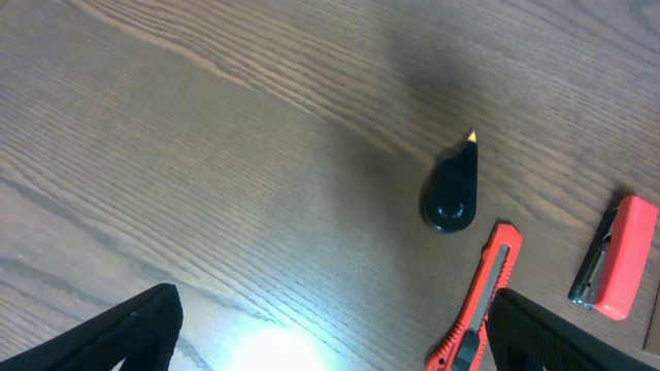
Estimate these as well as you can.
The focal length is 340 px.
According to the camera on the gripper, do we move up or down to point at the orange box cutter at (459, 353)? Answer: Down
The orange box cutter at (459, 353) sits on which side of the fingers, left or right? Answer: Right
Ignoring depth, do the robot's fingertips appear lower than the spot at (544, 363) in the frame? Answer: No
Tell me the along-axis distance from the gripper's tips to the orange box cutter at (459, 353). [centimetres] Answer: 11.2 cm
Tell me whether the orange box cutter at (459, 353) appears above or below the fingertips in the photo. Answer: Below
